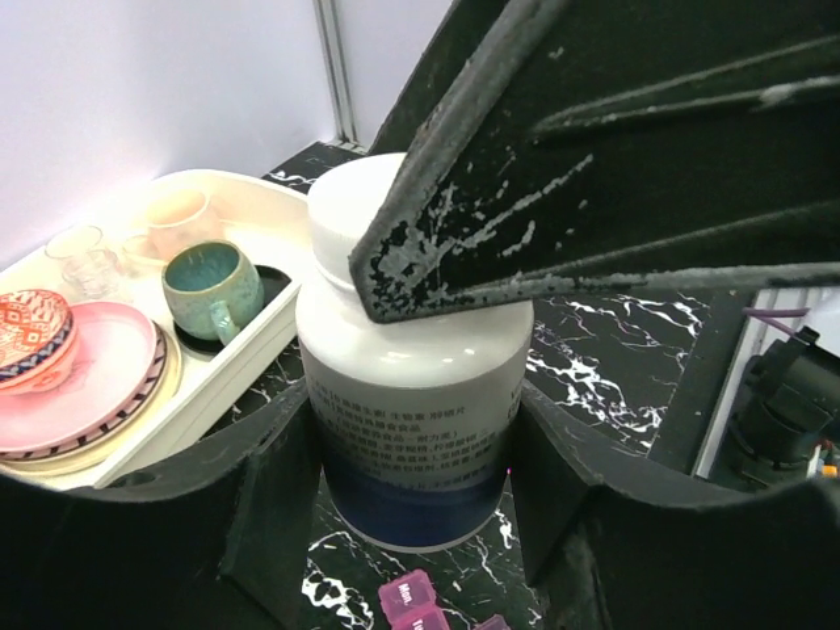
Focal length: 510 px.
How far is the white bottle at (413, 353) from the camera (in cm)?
10.4
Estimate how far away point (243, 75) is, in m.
0.760
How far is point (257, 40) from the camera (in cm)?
75.6
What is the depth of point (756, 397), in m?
0.424
